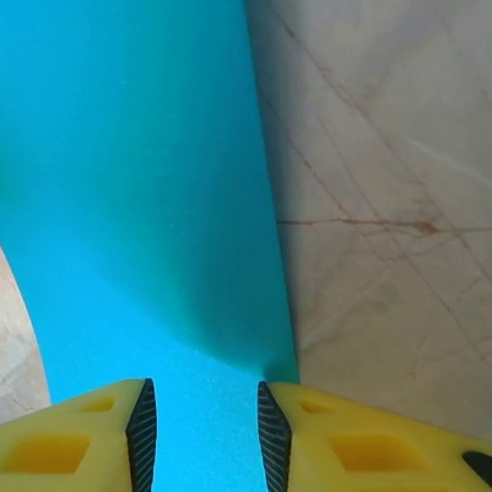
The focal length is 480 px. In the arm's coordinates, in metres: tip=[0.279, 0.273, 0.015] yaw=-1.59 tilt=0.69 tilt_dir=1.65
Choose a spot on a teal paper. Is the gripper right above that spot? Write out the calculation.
Teal paper: at (73, 59)
Spot straight below the gripper: (227, 385)
Offset right in the picture: about -0.032 m
Offset up in the picture: about 0.060 m
Picture right, in the arm's axes = (cos(yaw), sin(yaw)) = (cos(-1.59), sin(-1.59)) = (-0.019, -1.000)
Picture up, in the arm's axes = (-sin(yaw), cos(yaw)) = (1.000, -0.019)
Move = offset right * picture right + offset up * picture up = -0.032 * (-0.019, -1.000) + 0.060 * (1.000, -0.019) = (0.061, 0.031) m
Target = tip + move = (0.279, 0.273) + (0.061, 0.031) = (0.340, 0.304) m
Length of the move = sqrt(0.061^2 + 0.031^2) = 0.068 m
Lined up (within 0.02 m)? 0.068 >= 0.02, so no
